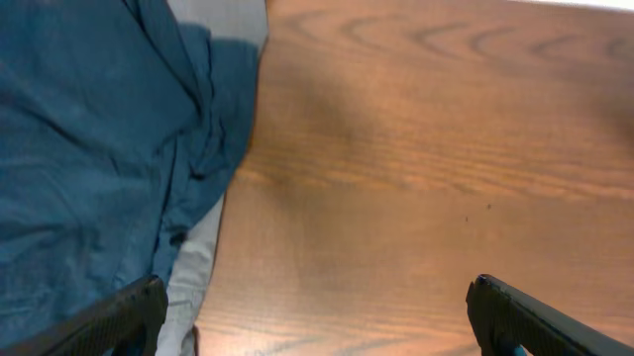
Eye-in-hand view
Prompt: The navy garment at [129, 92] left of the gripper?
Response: yes

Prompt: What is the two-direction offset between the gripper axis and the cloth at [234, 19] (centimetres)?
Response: left: 12 and up: 8

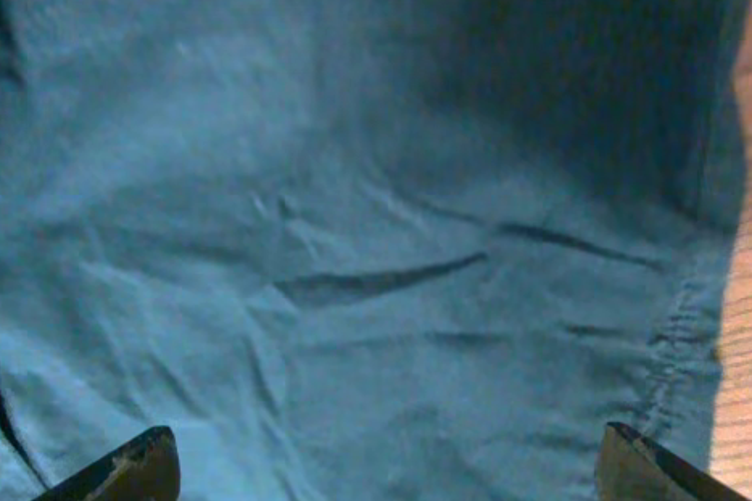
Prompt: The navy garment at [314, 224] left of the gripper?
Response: yes

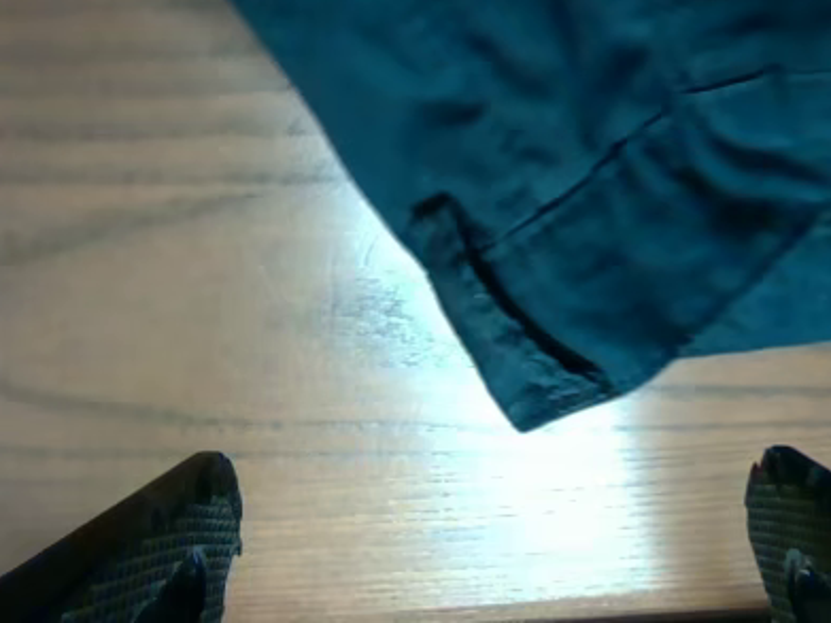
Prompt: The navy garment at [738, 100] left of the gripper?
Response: no

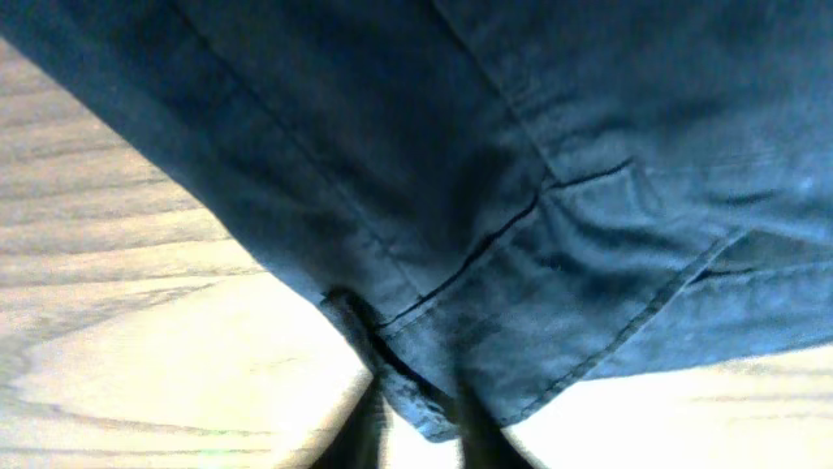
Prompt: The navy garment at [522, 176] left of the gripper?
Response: no

